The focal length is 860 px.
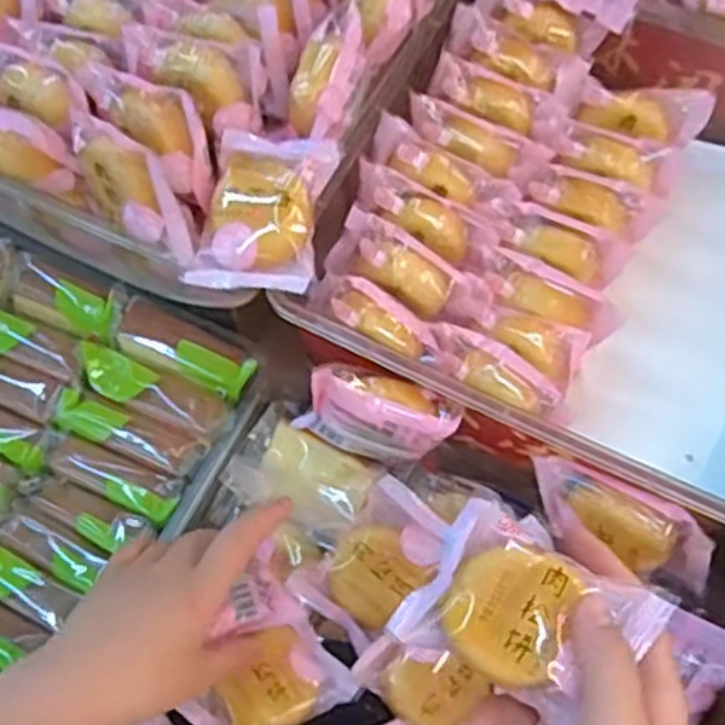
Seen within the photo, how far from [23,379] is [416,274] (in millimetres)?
271

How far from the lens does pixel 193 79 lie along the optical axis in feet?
1.574

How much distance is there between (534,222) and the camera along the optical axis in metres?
0.514

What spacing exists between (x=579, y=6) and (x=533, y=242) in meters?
0.172

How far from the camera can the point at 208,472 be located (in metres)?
0.514

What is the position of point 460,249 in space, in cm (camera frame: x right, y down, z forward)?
(5.5, -6.3, 51.1)

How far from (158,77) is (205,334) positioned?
0.521 ft

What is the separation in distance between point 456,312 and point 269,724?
248 millimetres

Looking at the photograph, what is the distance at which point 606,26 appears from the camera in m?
0.575

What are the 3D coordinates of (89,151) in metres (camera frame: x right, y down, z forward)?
(-0.148, -0.113, 0.466)

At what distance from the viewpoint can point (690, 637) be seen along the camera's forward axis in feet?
1.388

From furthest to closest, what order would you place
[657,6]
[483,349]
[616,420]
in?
[657,6] → [616,420] → [483,349]

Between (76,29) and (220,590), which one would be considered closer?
(220,590)

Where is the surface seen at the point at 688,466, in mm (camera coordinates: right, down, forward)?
(178, 59, 490)

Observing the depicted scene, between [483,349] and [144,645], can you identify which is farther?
[483,349]

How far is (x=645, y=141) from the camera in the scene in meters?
0.546

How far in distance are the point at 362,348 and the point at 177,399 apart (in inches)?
5.40

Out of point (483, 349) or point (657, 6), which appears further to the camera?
point (657, 6)

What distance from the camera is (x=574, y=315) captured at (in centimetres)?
48.4

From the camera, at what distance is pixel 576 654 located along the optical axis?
0.324 metres

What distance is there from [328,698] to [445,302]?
228 mm

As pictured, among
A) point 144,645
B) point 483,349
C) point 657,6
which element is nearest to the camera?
point 144,645

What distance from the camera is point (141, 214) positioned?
0.457m
